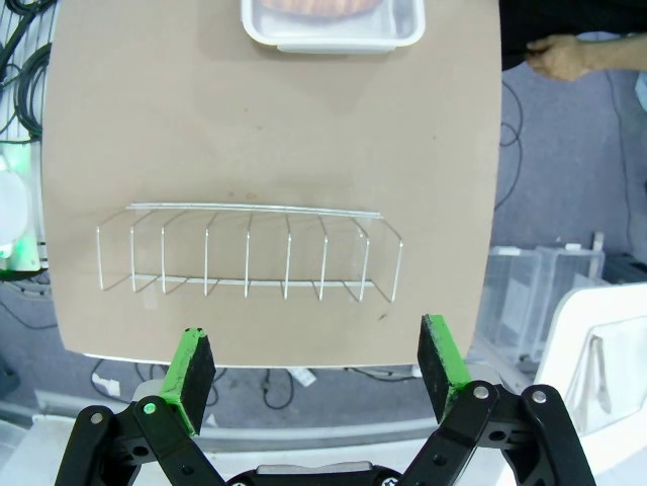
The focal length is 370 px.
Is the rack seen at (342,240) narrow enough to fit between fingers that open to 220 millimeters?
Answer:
Yes.
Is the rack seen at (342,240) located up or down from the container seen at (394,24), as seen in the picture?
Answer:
Down.
